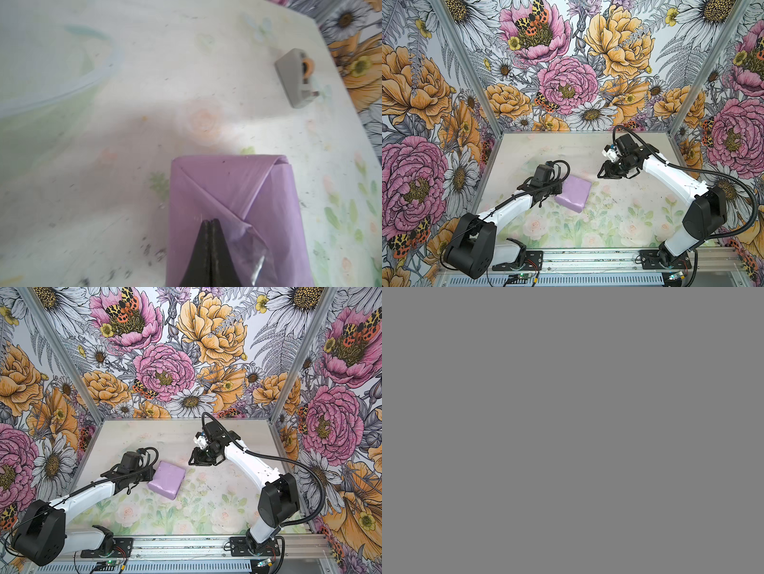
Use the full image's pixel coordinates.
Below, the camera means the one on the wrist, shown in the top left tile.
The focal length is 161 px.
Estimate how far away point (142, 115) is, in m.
0.21
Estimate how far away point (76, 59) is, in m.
0.20
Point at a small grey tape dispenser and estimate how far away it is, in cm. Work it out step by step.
Location: (294, 77)
Endpoints: (289, 51), (309, 102)
Span in the image = sqrt((309 - 289)^2 + (102 - 51)^2) = 55 px
True span: about 11.7 cm
Distance = focal length * true span / span in the image = 161 * 11.7 / 55 = 34.2 cm
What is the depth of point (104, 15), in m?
0.23
